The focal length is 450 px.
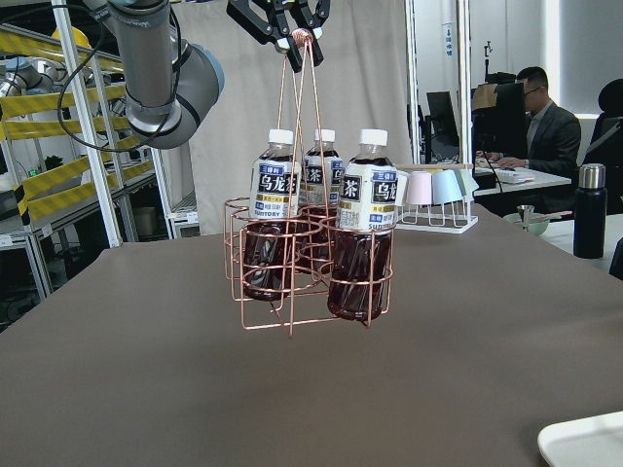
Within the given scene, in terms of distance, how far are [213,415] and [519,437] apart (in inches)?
14.30

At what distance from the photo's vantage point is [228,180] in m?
2.084

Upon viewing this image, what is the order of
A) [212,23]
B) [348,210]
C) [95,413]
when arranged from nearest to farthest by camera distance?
1. [348,210]
2. [95,413]
3. [212,23]

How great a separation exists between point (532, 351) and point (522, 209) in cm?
79.2

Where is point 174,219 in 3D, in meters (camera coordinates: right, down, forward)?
(-0.656, -0.060, 2.140)

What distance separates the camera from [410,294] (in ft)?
2.852

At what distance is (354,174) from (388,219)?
0.189 ft

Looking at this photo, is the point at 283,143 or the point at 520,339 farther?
the point at 520,339

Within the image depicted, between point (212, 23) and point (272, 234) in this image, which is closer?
point (272, 234)

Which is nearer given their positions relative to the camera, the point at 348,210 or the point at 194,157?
the point at 348,210

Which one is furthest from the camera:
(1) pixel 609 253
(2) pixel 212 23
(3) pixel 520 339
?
(2) pixel 212 23

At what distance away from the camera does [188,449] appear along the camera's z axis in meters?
0.523

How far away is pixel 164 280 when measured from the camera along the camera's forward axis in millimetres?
1104

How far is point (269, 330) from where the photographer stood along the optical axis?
791 mm

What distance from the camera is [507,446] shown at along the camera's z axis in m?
0.476

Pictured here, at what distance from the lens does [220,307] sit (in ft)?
2.982

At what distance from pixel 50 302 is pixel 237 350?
23.16 inches

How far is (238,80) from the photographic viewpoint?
197.6 cm

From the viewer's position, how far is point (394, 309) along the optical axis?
0.813 m

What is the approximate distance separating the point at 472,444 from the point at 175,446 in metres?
0.339

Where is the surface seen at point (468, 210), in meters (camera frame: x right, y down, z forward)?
(0.431, -0.059, 1.245)

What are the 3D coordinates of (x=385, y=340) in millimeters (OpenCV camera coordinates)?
(116, 172, 715)

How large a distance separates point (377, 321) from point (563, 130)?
237.4cm
